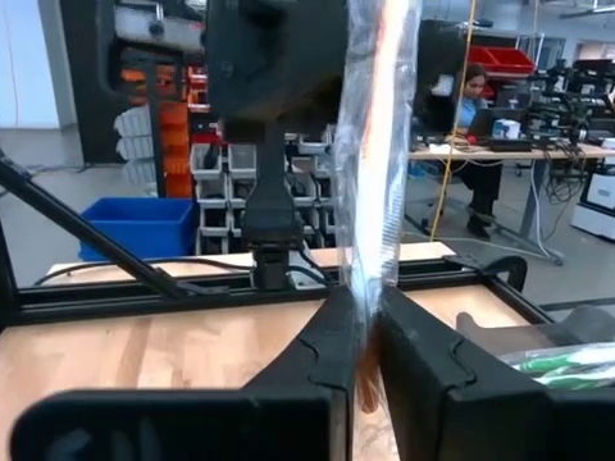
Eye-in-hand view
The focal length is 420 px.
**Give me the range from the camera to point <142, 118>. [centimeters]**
243.6 cm.

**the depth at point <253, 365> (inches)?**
19.6 in.

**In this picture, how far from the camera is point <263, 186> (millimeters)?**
573 mm.

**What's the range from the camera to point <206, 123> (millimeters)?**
2260 mm.

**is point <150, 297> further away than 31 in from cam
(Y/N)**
N.

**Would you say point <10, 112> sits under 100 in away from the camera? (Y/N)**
N.

